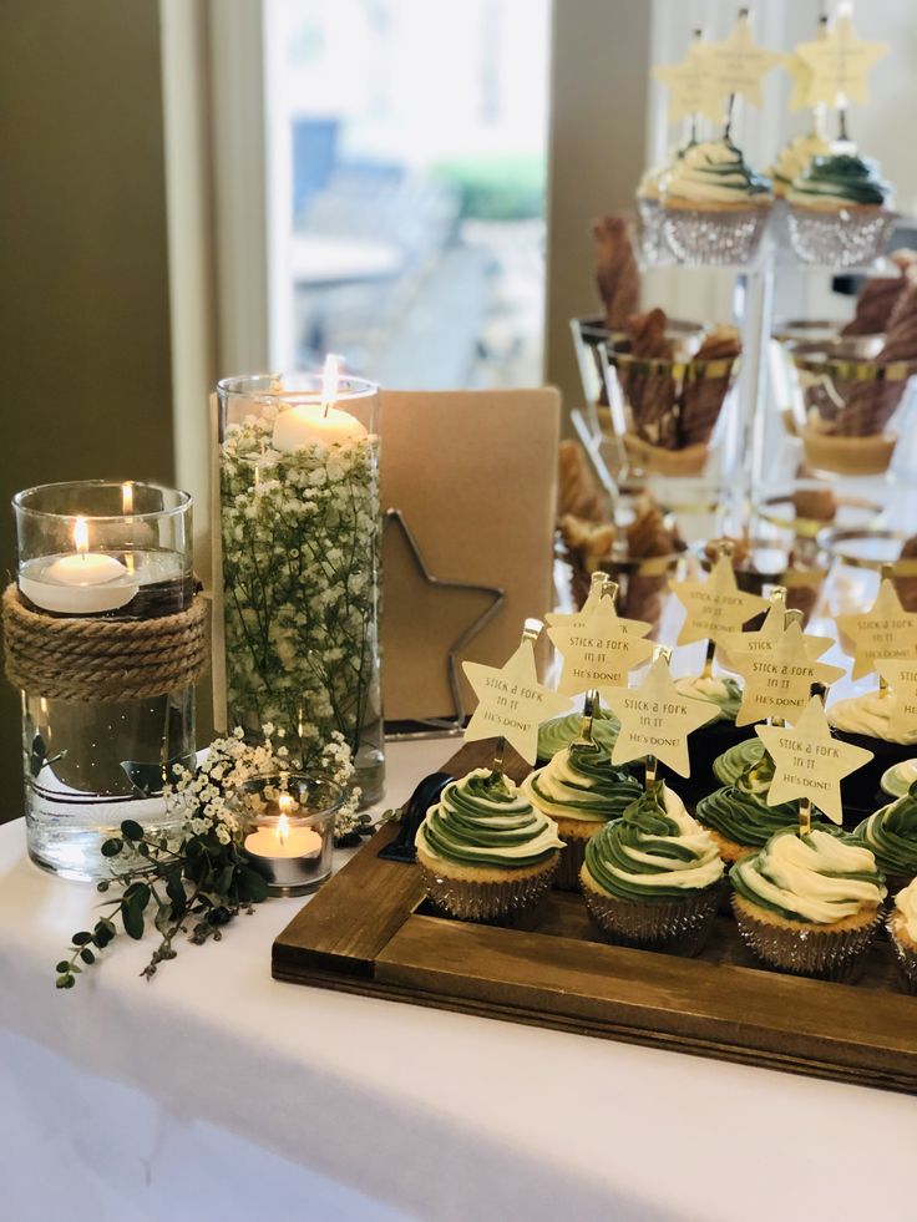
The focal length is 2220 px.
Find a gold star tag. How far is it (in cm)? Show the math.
Pixel: (810, 761)
Edges: (794, 726), (839, 822)
Apparent size = √((839 − 794)² + (822 − 726)²) = 106 px
Real size ≈ 5.2 cm
Distance = focal length × real size / apparent size = 2220 × 5.2 / 106 = 108.9 cm
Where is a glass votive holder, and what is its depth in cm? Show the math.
Pixel: (105, 548)
Edges: (16, 541), (191, 557)
Apparent size = √((191 − 16)² + (557 − 541)²) = 176 px
Real size ≈ 9.4 cm
Distance = focal length × real size / apparent size = 2220 × 9.4 / 176 = 118.6 cm
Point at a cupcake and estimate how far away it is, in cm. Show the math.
Pixel: (653, 876)
Edges: (647, 794), (659, 949)
Apparent size = √((659 − 647)² + (949 − 794)²) = 155 px
Real size ≈ 7.7 cm
Distance = focal length × real size / apparent size = 2220 × 7.7 / 155 = 110.3 cm
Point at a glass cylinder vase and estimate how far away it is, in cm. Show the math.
Pixel: (304, 563)
Edges: (289, 376), (364, 802)
Apparent size = √((364 − 289)² + (802 − 376)²) = 433 px
Real size ≈ 23.9 cm
Distance = focal length × real size / apparent size = 2220 × 23.9 / 433 = 122.5 cm
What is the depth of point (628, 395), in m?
1.619
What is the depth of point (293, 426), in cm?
120.7
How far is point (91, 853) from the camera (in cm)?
118.7
